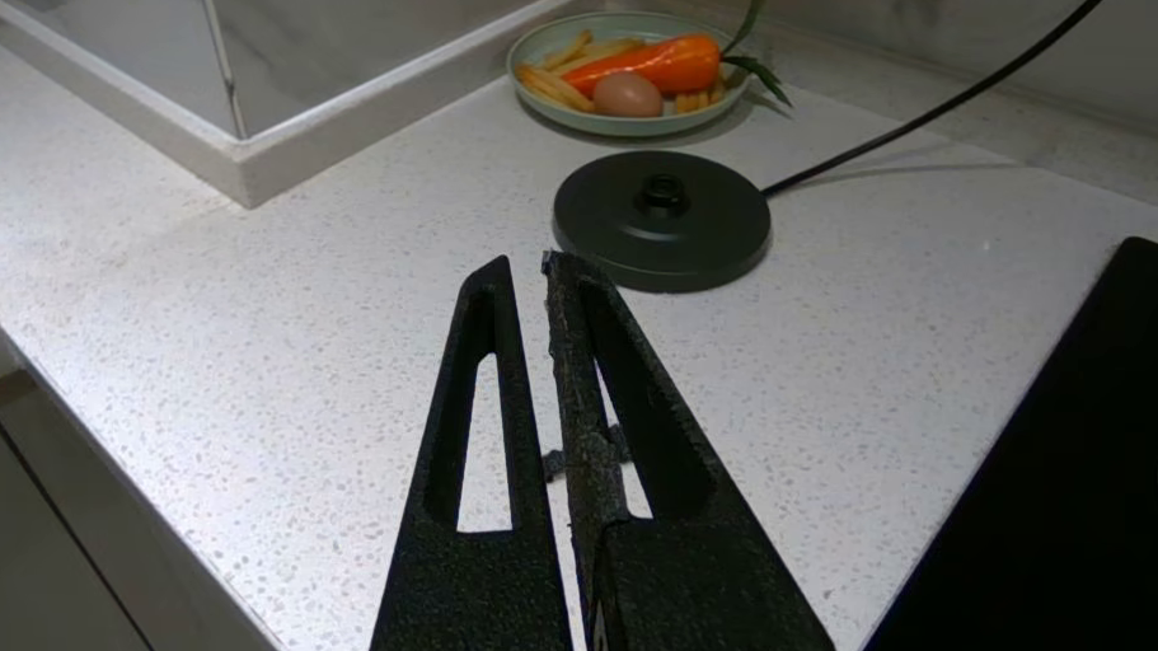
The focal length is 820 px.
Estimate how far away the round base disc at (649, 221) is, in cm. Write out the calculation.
True size ≈ 13.7 cm
Edge pixels: (553, 221), (769, 221)
Size in the image = 769 - 553 = 216 px
Depth = focal length · true size / size in the image = 820 · 13.7 / 216 = 52.0 cm
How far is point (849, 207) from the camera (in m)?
0.551
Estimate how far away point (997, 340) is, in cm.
45.4
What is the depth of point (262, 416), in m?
0.439
